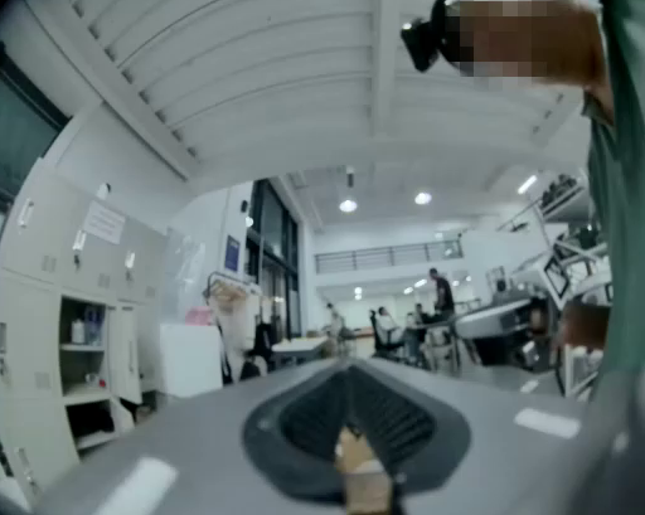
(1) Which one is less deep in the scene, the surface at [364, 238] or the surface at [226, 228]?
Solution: The surface at [226, 228]
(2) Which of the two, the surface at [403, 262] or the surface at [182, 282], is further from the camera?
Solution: The surface at [403, 262]
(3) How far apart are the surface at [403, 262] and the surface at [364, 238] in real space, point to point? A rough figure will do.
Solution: 1.6 meters
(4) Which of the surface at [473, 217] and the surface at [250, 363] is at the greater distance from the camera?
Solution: The surface at [473, 217]
